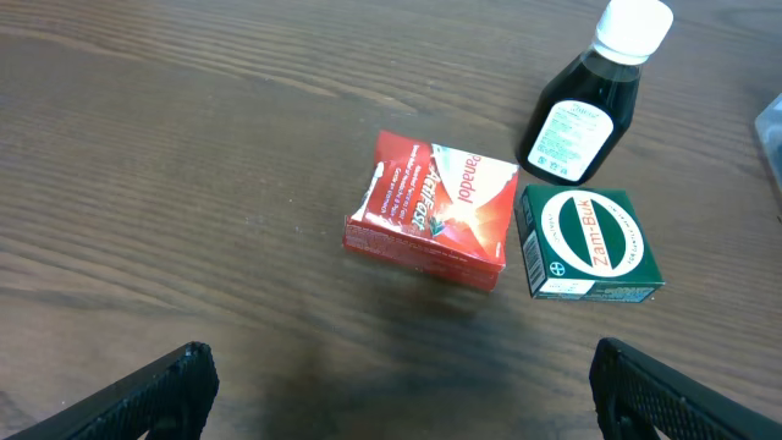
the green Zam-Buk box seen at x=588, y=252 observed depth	0.21 meters
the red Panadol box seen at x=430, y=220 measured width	0.08 meters
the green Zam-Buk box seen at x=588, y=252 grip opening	0.07 meters
